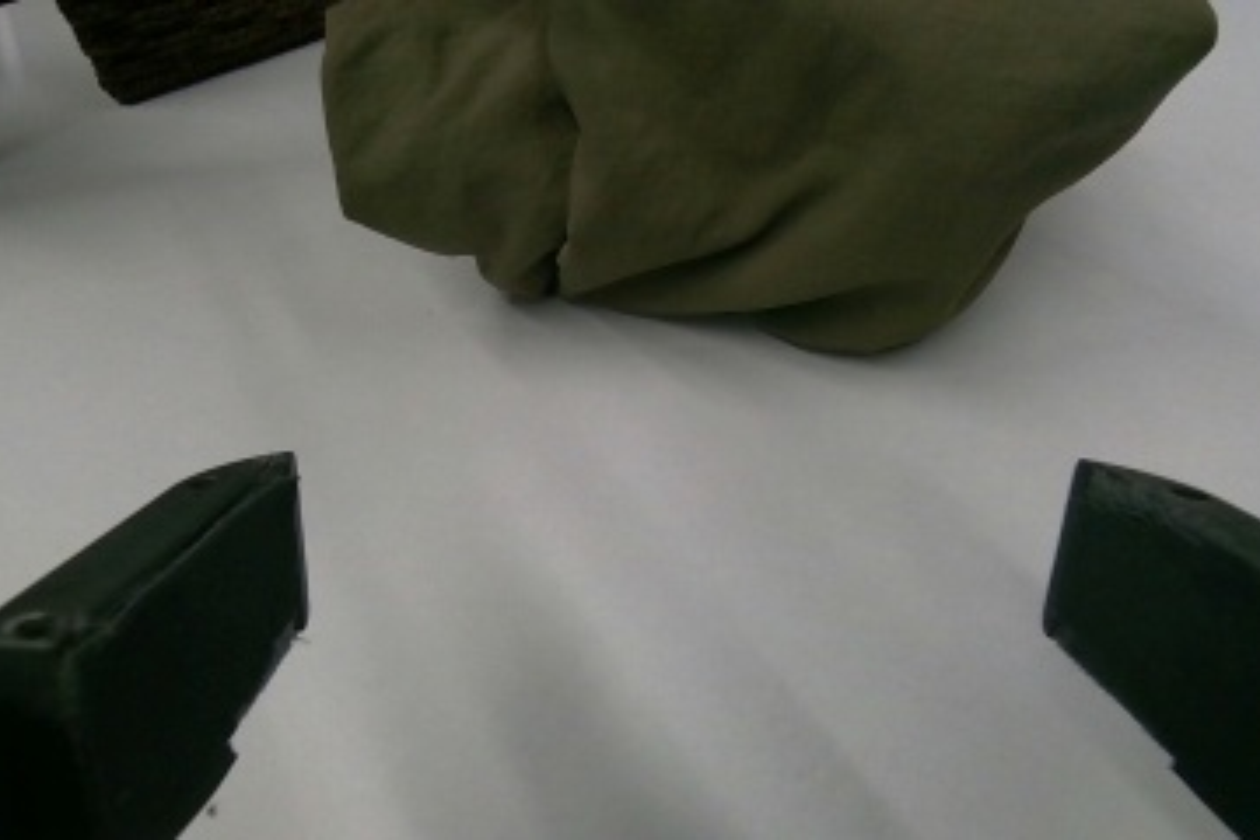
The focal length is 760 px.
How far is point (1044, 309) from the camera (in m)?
0.192
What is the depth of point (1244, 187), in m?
0.212
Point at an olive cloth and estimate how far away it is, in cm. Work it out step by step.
Location: (768, 159)
Edge pixels: (337, 178), (1083, 178)
Apparent span = 1083 - 337 = 746 px
Physical span ≈ 15.6 cm
Depth = focal length · physical span / apparent span = 760 · 15.6 / 746 = 15.9 cm
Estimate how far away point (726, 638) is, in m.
0.148
